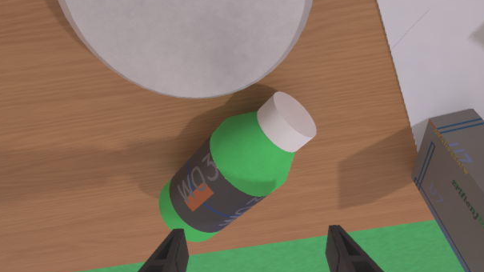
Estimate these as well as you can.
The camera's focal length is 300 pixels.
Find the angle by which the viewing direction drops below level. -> about 43°
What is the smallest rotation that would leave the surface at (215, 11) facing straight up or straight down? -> about 0°
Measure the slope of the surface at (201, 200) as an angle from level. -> about 39°
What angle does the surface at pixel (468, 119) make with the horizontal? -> about 90°
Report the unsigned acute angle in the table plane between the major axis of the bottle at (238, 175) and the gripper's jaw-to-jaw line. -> about 50°
